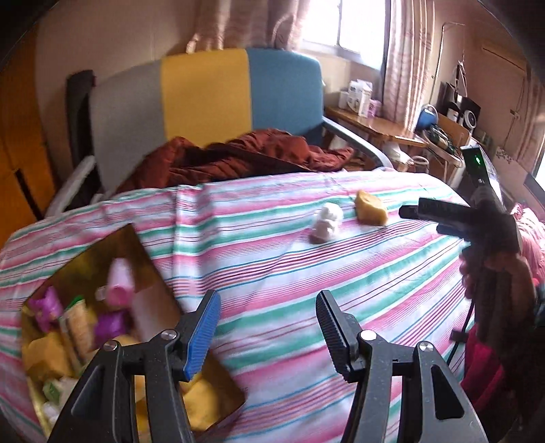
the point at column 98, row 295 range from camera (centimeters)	20.3
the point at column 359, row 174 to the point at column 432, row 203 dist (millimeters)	376
